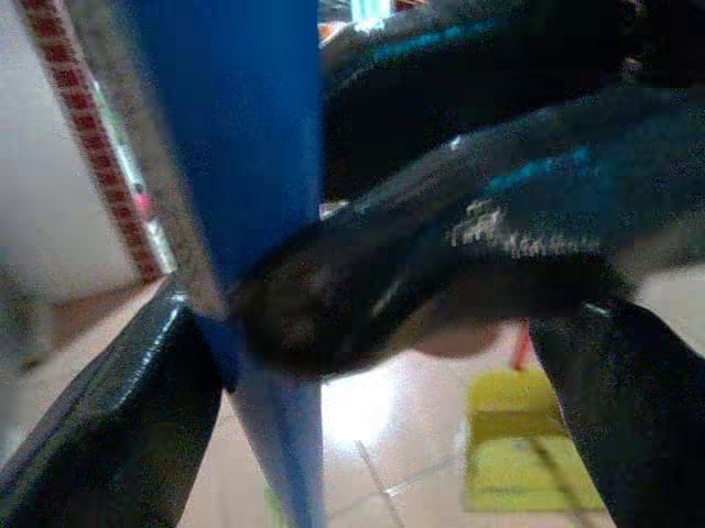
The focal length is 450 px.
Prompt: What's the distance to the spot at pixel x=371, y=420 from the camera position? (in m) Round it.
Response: 0.94 m

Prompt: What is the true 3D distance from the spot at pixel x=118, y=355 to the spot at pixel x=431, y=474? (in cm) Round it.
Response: 92 cm

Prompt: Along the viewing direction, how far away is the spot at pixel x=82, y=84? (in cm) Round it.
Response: 97 cm

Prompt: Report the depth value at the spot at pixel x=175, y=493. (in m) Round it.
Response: 0.07 m

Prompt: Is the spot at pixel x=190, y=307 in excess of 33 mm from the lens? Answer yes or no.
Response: yes

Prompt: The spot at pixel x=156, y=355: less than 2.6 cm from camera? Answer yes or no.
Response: no

